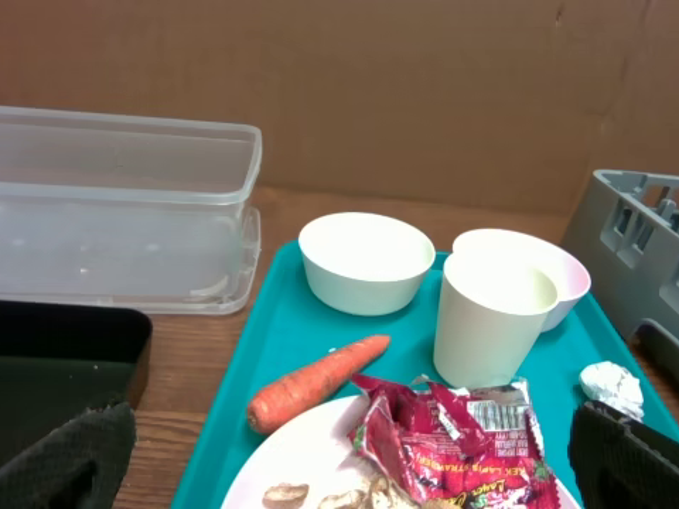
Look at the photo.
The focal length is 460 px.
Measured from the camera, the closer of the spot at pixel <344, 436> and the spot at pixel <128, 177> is the spot at pixel <344, 436>.
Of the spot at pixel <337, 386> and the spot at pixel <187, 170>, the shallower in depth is the spot at pixel <337, 386>.
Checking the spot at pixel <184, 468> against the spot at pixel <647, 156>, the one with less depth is the spot at pixel <184, 468>.
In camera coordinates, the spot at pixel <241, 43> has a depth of 53.1 cm.
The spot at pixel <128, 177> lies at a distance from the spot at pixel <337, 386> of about 33.6 cm.
